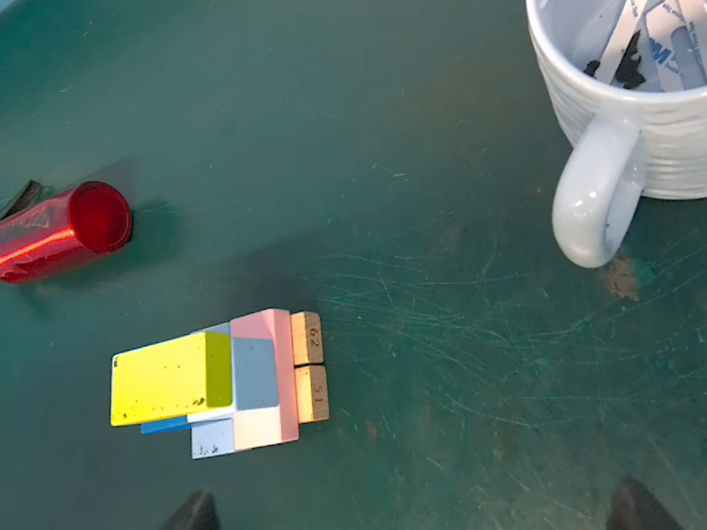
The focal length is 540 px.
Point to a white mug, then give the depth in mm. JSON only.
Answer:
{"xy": [697, 3], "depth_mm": 199}

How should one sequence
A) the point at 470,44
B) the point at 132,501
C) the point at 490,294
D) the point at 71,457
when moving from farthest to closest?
the point at 71,457 → the point at 132,501 → the point at 470,44 → the point at 490,294

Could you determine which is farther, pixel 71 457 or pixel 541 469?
pixel 71 457

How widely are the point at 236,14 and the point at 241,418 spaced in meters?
0.26

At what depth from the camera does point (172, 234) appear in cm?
37.4

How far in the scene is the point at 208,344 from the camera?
24.0 centimetres

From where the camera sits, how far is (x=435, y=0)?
28.8cm

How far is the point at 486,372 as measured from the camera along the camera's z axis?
245mm

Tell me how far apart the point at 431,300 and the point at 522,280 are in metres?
0.05

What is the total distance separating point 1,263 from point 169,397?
236 millimetres

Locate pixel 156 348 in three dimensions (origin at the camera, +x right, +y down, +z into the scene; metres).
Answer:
(-0.086, 0.033, 0.253)

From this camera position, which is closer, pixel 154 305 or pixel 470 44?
pixel 470 44

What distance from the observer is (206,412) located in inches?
9.50

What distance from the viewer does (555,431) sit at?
0.23 metres

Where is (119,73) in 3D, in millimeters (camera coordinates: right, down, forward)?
(-187, -147, 440)

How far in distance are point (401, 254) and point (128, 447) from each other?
21.8 centimetres

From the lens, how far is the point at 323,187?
1.021 ft

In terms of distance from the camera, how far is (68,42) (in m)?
0.49
